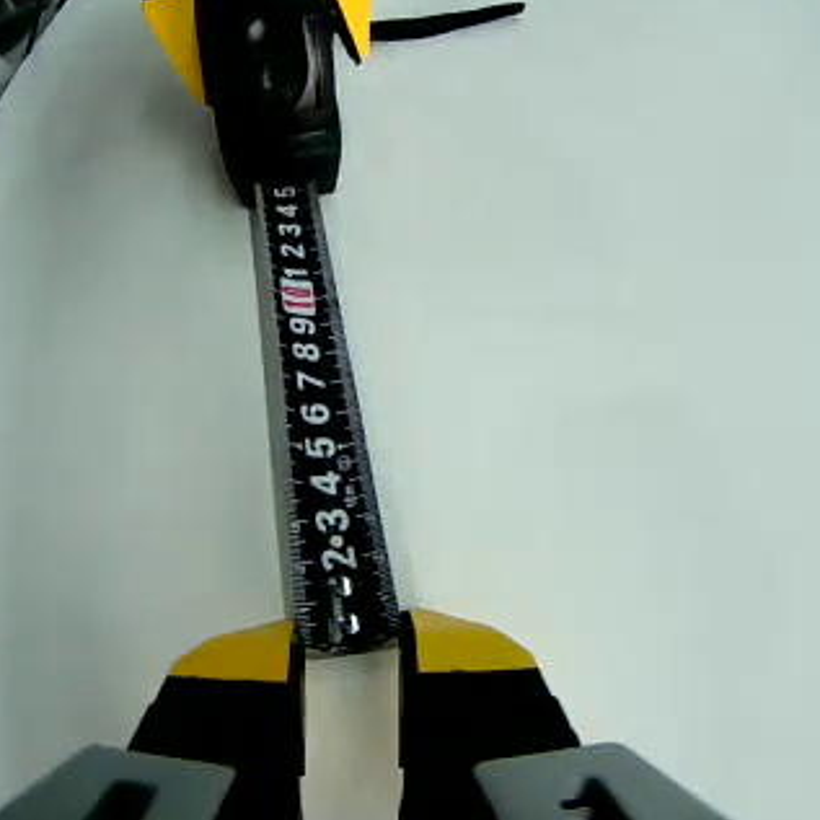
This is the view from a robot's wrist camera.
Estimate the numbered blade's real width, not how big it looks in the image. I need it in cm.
2 centimetres
